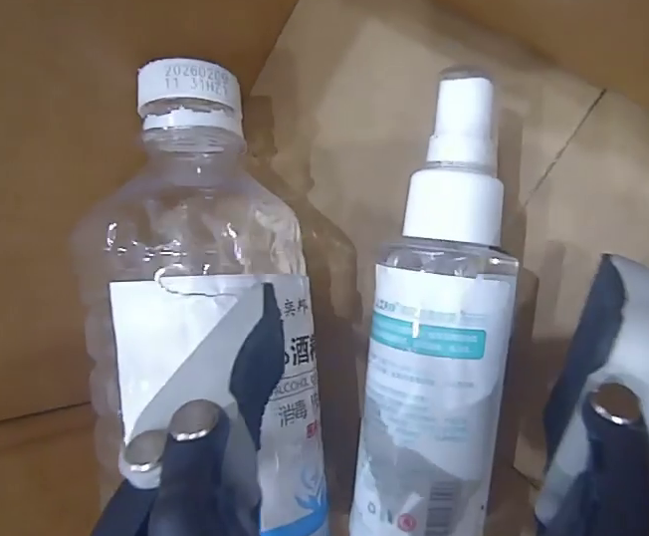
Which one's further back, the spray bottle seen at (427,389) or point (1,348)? Point (1,348)
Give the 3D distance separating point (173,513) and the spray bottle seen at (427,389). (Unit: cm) 6.0cm
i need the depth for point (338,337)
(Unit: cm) 16.8cm
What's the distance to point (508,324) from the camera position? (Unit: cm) 11.4cm
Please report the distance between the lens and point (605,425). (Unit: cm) 6.8cm
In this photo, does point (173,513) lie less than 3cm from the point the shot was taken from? No
